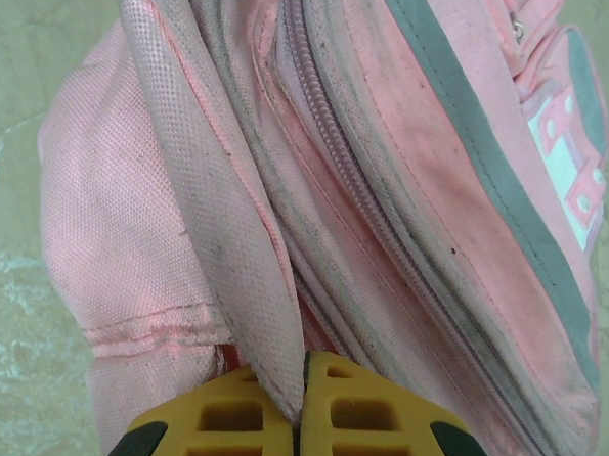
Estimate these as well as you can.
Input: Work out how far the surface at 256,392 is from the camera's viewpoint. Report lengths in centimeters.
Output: 7.3 centimeters
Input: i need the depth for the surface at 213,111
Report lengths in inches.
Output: 3.1 inches
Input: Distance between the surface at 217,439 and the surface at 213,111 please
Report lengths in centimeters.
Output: 5.8 centimeters
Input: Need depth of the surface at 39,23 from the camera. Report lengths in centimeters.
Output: 20.7 centimeters
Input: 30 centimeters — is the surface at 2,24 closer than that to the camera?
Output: yes
